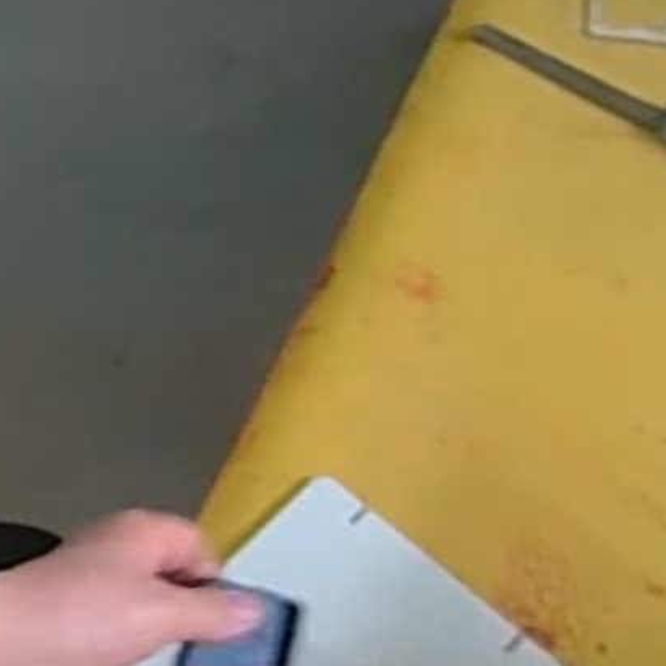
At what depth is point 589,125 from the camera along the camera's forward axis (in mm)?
873

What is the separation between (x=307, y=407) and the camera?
0.77 meters

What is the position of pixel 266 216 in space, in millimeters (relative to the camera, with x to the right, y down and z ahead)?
(-91, -159, 1755)

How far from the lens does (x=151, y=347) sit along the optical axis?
5.515 ft

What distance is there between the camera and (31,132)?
1861 mm

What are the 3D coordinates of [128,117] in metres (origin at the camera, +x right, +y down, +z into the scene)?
(-0.302, -0.318, 1.889)

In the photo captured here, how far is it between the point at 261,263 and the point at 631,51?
86.0cm

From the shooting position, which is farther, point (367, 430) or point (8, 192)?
point (8, 192)

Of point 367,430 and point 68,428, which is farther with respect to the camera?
point 68,428

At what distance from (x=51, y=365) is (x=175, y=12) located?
68.5 cm

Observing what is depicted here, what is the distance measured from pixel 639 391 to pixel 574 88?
0.24m

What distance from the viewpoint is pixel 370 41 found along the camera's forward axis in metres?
1.86

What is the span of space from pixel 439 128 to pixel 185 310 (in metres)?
0.87

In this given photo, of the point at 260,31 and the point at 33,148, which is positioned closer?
the point at 33,148

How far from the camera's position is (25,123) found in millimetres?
1865

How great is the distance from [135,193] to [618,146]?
1057mm

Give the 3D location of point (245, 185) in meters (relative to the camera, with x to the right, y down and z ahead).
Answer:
(-0.123, -0.206, 1.793)

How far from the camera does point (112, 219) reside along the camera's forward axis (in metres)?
1.79

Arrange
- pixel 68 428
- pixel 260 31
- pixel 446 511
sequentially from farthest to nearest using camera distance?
pixel 260 31
pixel 68 428
pixel 446 511

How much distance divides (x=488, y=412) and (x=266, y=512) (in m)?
0.15

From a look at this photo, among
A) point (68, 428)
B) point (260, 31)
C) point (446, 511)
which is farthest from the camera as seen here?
point (260, 31)

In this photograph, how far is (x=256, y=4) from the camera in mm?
2036

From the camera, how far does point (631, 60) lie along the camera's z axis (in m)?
0.91
